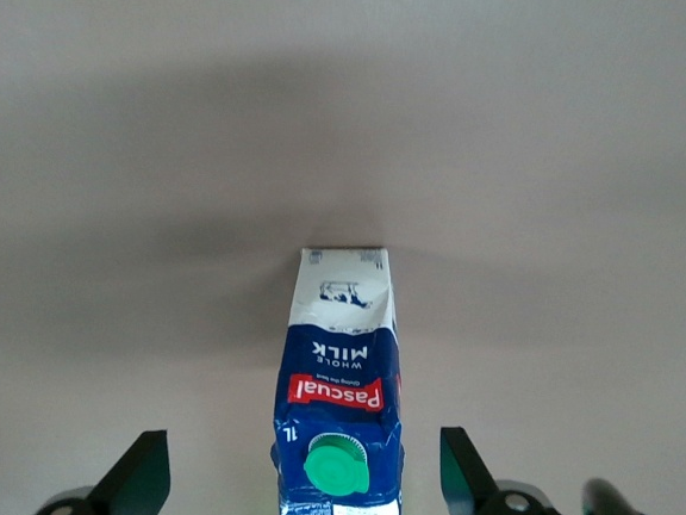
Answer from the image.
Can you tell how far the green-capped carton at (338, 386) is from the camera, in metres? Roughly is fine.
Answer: It's about 0.27 metres away.
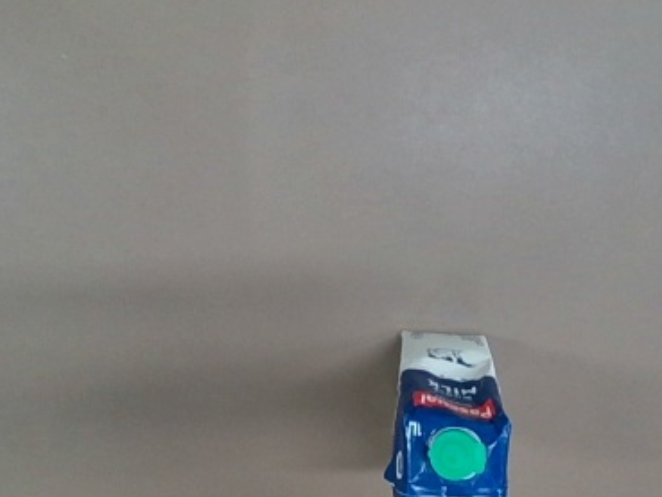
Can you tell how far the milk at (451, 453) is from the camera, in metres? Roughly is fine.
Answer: It's about 0.41 metres away.
